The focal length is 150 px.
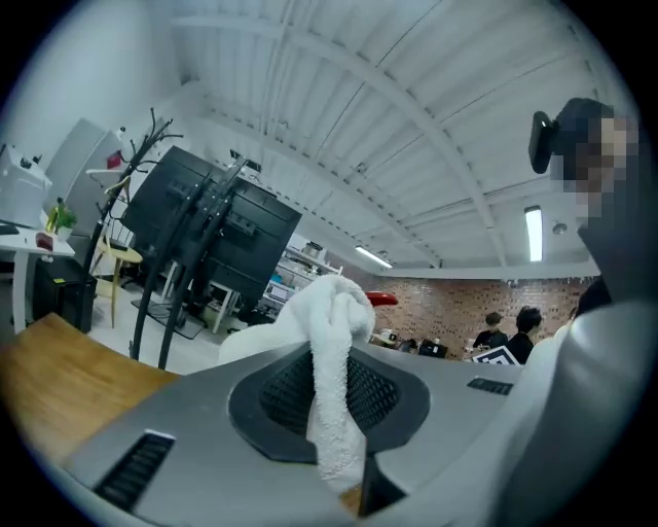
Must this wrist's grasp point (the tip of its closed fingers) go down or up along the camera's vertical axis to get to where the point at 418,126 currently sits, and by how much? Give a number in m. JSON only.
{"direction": "up", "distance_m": 1.224}

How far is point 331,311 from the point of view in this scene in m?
0.10

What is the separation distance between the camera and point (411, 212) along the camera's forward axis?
2.27 metres

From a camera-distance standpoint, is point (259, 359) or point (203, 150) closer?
point (259, 359)

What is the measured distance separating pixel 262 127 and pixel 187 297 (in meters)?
2.54

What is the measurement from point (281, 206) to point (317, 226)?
9.018 feet

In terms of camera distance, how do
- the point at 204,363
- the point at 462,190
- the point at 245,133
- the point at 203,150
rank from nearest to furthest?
the point at 204,363 → the point at 462,190 → the point at 245,133 → the point at 203,150

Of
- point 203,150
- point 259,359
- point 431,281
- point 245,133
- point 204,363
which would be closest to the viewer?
point 259,359

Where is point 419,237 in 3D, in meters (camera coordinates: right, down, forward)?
(1.879, -0.420, 2.735)

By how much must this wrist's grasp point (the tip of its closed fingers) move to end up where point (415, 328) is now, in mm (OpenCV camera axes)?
(2017, 1488, 2842)

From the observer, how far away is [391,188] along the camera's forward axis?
2034 millimetres

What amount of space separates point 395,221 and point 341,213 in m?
1.09

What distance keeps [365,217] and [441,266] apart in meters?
2.17

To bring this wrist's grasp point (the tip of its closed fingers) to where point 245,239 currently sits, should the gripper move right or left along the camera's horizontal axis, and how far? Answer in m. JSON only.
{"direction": "left", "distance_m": 0.513}

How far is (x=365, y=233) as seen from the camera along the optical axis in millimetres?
3516

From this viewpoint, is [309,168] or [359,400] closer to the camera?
[359,400]

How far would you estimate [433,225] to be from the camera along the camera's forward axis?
7.457 feet

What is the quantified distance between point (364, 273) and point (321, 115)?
4223 mm

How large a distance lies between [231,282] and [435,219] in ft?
9.09

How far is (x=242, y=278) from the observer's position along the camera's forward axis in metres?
0.91

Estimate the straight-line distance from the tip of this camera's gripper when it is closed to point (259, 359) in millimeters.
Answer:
58

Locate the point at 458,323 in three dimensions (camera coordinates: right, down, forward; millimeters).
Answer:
(2542, 1231, 2273)

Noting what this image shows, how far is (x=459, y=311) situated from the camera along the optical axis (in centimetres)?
236.2

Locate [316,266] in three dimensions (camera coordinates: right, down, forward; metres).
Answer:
(-0.182, 0.178, 3.769)

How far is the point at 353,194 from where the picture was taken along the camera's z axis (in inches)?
92.12

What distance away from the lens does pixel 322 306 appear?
94 mm
